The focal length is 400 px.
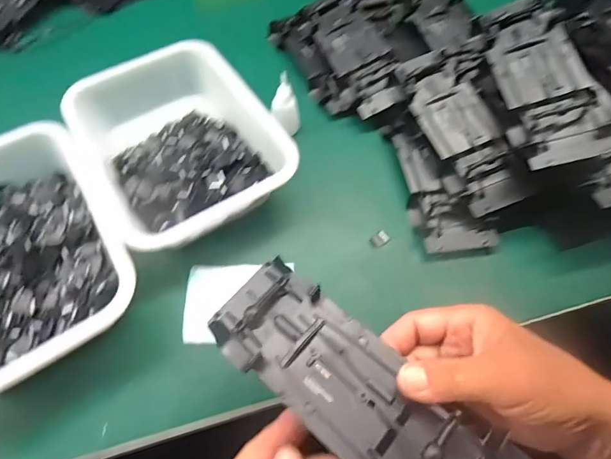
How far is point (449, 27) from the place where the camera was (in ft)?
1.713

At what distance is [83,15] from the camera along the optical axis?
22.68 inches

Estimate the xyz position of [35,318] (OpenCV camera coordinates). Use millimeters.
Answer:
(-246, 79, 355)

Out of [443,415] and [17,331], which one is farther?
[17,331]

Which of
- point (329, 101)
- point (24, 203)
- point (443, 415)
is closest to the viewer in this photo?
point (443, 415)

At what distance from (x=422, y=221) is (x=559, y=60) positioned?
0.201 meters

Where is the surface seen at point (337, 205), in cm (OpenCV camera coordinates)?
(3.5, -2.9, 44.9)

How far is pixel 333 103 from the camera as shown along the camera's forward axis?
1.637ft

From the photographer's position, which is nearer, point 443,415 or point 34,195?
point 443,415

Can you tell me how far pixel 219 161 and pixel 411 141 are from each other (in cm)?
21.6

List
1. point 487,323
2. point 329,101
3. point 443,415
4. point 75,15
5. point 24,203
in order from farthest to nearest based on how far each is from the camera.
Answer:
point 75,15, point 329,101, point 24,203, point 487,323, point 443,415

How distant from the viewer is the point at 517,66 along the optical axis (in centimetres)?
40.8

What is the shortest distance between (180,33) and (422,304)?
547mm

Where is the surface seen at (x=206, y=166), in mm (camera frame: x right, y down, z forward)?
(-109, -71, 430)

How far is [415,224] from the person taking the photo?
41.7 cm

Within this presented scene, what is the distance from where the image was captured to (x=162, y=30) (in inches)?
23.95

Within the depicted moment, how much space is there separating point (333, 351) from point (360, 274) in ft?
0.487

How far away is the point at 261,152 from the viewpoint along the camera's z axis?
1.469 ft

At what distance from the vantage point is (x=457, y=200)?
407 mm

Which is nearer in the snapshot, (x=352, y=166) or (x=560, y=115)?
(x=560, y=115)

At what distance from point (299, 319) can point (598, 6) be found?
0.478m

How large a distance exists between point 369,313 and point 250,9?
0.537m

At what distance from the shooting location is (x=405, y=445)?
239mm
